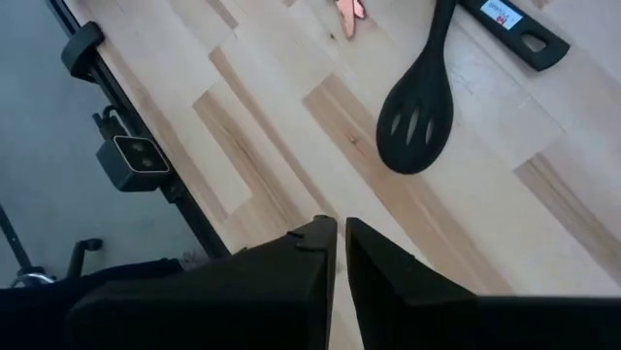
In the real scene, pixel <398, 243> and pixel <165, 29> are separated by 31.2 centimeters, point to point.
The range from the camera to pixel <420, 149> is 24.4 centimeters.
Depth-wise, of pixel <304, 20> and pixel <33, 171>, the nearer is pixel <304, 20>.
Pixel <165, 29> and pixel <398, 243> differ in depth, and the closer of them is pixel <398, 243>.
